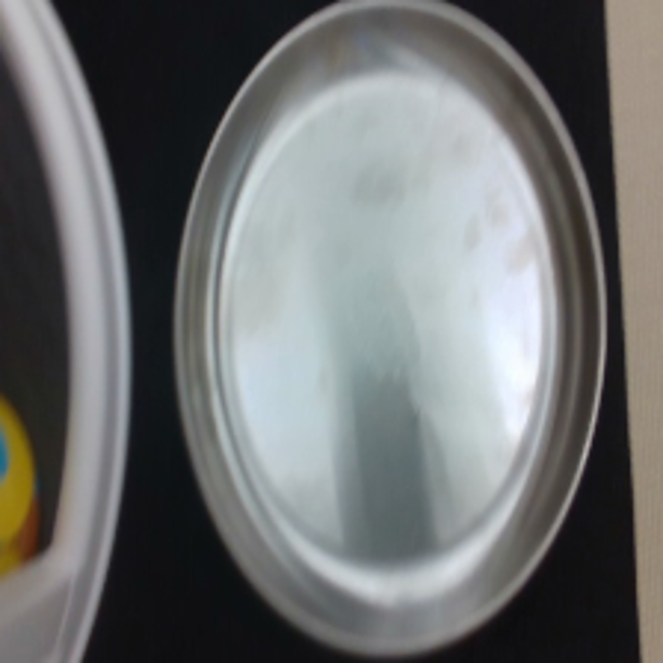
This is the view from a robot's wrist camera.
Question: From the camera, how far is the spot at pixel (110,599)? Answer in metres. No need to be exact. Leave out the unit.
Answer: 0.29

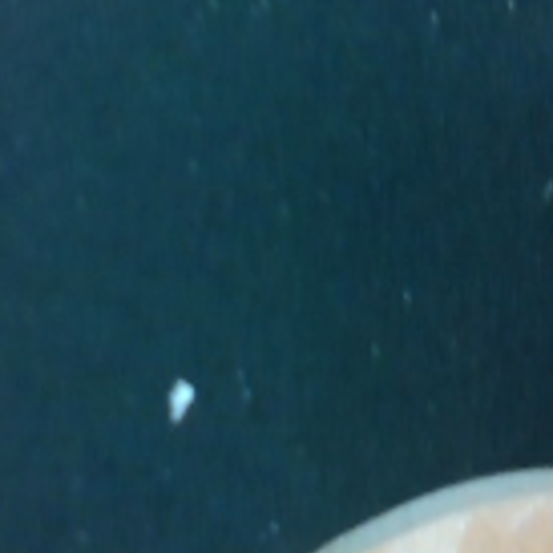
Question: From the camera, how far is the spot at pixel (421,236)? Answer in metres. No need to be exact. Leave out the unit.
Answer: 0.11

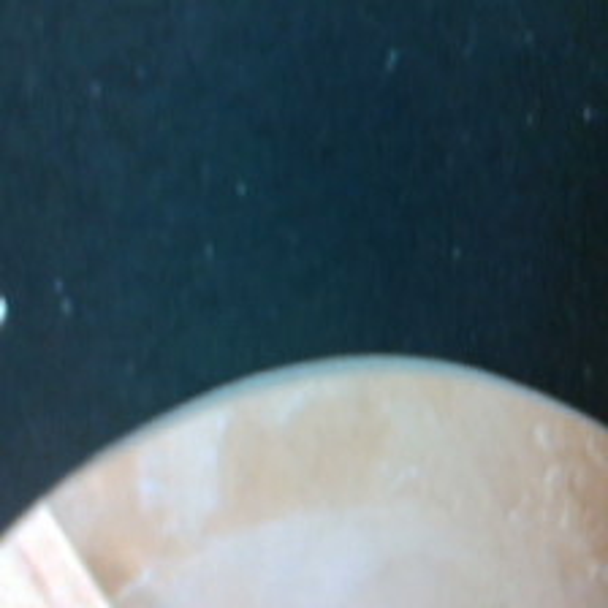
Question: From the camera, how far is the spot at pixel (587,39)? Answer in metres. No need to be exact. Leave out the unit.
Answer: 0.07

